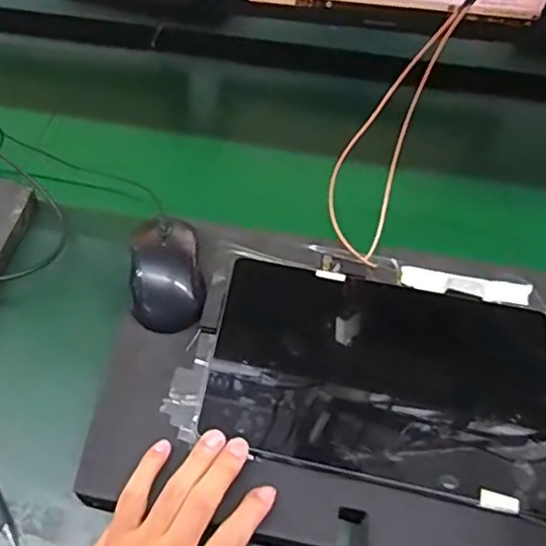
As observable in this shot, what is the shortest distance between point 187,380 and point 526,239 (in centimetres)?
38.8

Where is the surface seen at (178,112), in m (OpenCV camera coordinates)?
(-0.138, -0.229, 0.869)

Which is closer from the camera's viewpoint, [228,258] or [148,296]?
[148,296]

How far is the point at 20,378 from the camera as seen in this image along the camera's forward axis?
517mm

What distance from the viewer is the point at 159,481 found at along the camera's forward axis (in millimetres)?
423

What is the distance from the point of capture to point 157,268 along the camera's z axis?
0.506 meters

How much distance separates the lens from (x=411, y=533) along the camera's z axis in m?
0.430

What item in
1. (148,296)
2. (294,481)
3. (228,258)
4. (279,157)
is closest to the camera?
(294,481)

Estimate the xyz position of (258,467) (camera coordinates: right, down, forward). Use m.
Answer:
(-0.013, 0.137, 0.435)

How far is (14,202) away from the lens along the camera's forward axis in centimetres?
55.3

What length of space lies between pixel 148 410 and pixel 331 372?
15.13 inches

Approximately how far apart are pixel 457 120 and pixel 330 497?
60.2 centimetres

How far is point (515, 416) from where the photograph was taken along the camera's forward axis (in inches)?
27.05

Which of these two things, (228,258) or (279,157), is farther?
(279,157)

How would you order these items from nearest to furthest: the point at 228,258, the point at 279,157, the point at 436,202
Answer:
the point at 228,258 → the point at 436,202 → the point at 279,157

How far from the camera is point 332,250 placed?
557 millimetres

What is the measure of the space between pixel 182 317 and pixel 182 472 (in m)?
0.125

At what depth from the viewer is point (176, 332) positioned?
491 millimetres

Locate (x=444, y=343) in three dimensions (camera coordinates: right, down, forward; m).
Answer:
(0.186, 0.080, 0.737)

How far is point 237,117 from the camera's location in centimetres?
84.9

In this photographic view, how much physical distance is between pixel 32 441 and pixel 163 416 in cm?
13.2

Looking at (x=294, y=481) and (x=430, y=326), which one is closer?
(x=294, y=481)

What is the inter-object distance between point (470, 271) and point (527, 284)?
45 mm
